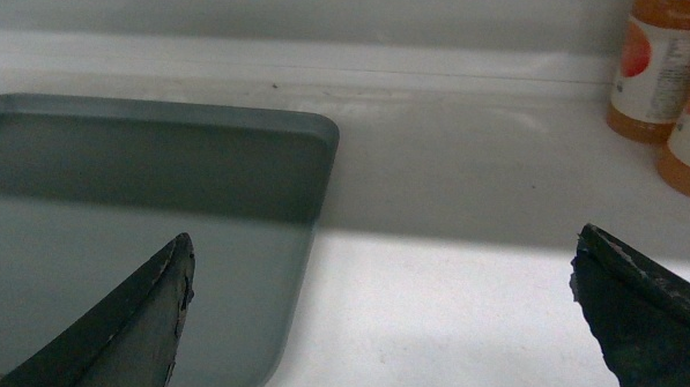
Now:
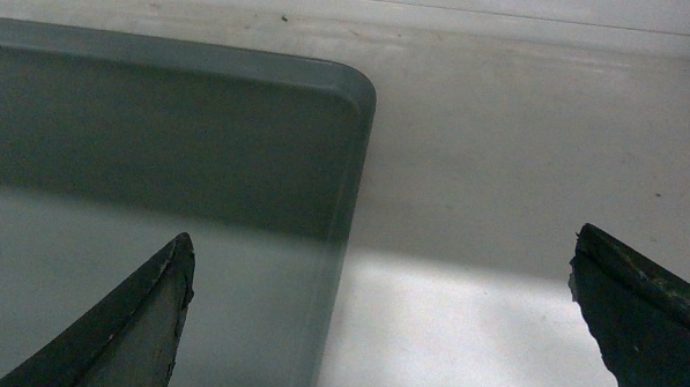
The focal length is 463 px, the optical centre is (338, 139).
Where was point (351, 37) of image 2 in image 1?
[325, 97]
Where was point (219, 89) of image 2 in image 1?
[226, 136]
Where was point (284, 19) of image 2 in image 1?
[275, 86]
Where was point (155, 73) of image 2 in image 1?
[179, 127]
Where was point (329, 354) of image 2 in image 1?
[302, 290]
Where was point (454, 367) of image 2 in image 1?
[385, 294]
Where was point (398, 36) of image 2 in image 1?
[360, 94]
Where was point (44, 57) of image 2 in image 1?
[97, 120]
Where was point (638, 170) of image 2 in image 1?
[530, 175]
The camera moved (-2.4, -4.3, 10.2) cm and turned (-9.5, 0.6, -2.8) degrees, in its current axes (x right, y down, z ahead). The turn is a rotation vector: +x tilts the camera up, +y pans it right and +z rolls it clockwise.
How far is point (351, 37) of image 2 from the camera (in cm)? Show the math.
In image 1: (325, 97)
Lens distortion: small
With the camera's turn undone = (325, 97) rotated by (9.5, -0.6, 2.8) degrees = (324, 17)
Parallax in x = 324 − 351 = -27 px
Pixels from centre = 324 − 338 = -14 px
Depth = (focal length × move right − pixels from centre × move ahead) ÷ parallax = (463 × (-2.4) − (-14) × 10.2) ÷ (-27) = (-1111.2 − (-142.8)) ÷ (-27) = -968.4 ÷ (-27) = 35.9 cm
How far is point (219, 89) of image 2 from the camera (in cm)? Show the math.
In image 1: (226, 136)
Lens distortion: small
With the camera's turn undone = (226, 136) rotated by (9.5, -0.6, 2.8) degrees = (221, 53)
Parallax in y = 53 − 89 = -36 px
Pixels from centre = 53 − 139 = -86 px
Depth = (focal length × move down − pixels from centre × move ahead) ÷ parallax = (463 × (-4.3) − (-86) × 10.2) ÷ (-36) = (-1990.9 − (-877.2)) ÷ (-36) = -1113.7 ÷ (-36) = 30.9 cm
